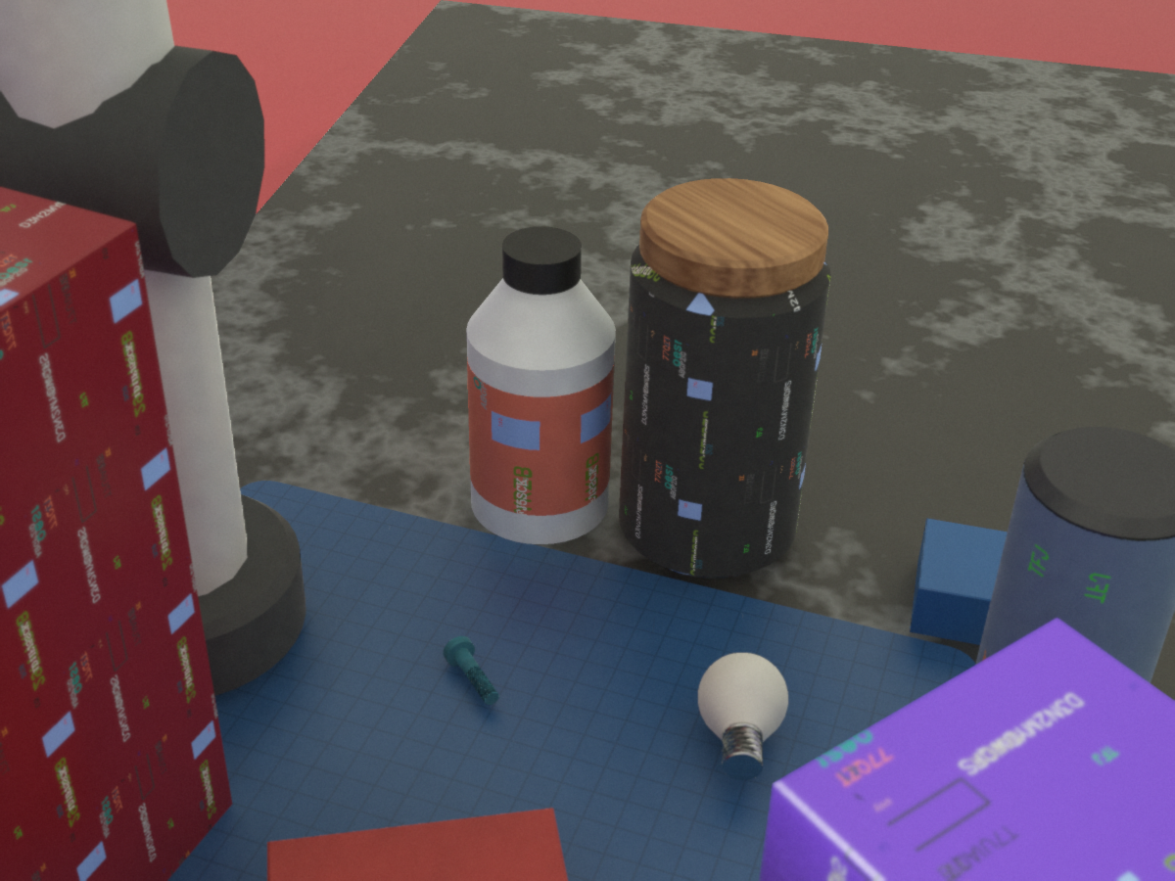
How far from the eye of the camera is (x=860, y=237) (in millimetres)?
846

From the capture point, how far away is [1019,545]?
455 millimetres

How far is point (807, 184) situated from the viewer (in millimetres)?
898

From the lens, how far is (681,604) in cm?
59.4

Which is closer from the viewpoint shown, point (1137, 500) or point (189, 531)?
point (1137, 500)

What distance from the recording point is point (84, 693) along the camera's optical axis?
41.3cm

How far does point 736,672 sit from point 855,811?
27.0cm

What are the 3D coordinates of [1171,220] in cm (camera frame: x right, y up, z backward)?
(33.5, 12.6, -87.1)

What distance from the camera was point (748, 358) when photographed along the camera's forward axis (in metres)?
0.539

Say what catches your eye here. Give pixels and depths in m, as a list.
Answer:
- bolt [465, 660]: 0.554 m
- jar [721, 374]: 0.543 m

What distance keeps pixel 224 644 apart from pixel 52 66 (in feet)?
0.687

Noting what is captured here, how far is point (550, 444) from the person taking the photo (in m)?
0.592

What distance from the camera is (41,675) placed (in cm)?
39.4

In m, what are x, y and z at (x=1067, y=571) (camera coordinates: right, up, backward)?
(0.139, -0.038, -0.441)

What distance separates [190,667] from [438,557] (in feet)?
0.546

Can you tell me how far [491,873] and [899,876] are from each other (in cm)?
23.3

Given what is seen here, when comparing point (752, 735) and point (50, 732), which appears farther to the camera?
point (752, 735)

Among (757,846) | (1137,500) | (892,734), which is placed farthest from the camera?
(757,846)
